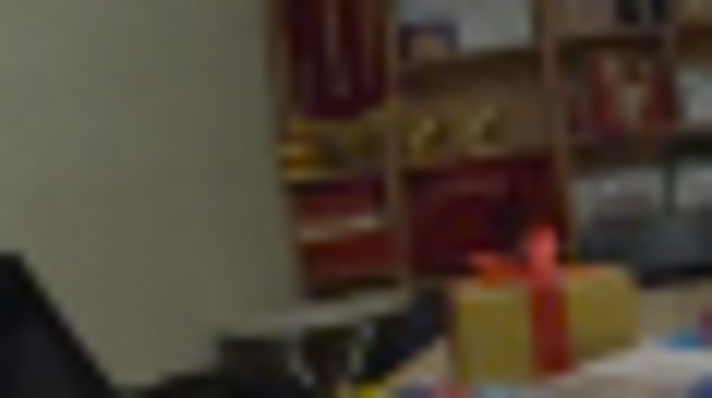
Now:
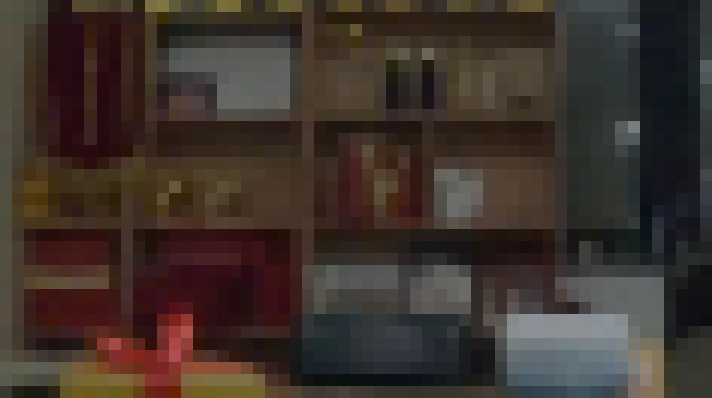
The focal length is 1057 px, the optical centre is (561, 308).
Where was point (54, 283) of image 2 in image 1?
[327, 233]
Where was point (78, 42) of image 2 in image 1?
[315, 6]
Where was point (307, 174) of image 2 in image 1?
[556, 96]
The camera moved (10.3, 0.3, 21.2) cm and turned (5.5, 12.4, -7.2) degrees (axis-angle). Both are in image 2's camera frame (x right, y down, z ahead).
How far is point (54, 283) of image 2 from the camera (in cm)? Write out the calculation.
In image 1: (327, 233)
Lens distortion: too large to triangulate
Depth ~ 338.3 cm
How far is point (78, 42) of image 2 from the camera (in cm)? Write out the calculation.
In image 1: (315, 6)
Lens distortion: too large to triangulate
Depth ~ 329.1 cm
